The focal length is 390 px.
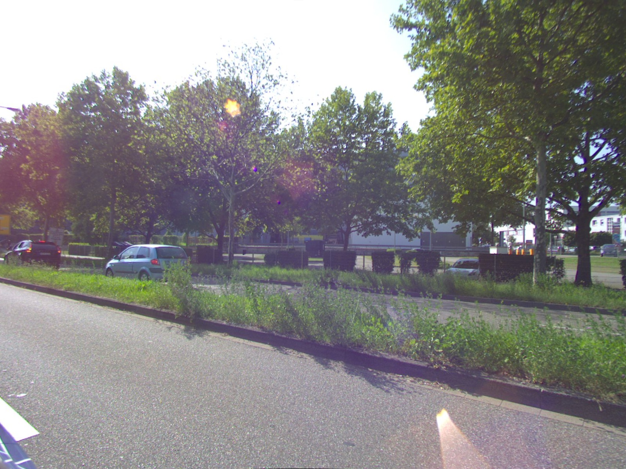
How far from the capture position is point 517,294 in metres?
11.0

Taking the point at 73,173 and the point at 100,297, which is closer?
the point at 100,297

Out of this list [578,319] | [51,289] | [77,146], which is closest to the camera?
[578,319]

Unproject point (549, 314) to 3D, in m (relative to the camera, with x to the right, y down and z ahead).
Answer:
(5.59, 1.84, 9.41)

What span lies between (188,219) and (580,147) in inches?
1143

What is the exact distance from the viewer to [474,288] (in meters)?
12.0

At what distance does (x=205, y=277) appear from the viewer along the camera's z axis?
830 centimetres

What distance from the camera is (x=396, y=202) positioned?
83.6ft

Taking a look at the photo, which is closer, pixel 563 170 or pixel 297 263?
pixel 563 170

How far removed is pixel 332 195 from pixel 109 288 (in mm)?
18951

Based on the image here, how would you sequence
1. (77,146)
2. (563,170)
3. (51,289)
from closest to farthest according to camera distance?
(51,289) < (563,170) < (77,146)

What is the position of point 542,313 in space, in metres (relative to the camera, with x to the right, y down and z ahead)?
(5.47, 1.84, 9.49)

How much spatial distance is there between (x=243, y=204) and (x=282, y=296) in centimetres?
2124

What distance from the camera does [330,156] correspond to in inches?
1141

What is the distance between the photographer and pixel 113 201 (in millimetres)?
30726

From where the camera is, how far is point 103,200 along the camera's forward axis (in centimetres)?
3033

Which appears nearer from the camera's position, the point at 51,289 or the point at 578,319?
the point at 578,319

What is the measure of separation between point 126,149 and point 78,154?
359cm

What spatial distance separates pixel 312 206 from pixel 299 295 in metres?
14.1

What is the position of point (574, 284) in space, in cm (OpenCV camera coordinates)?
(706, 131, 1076)

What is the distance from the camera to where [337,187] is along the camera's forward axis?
27888 mm

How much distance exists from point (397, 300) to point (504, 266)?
10.6m

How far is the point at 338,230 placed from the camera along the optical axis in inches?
1153
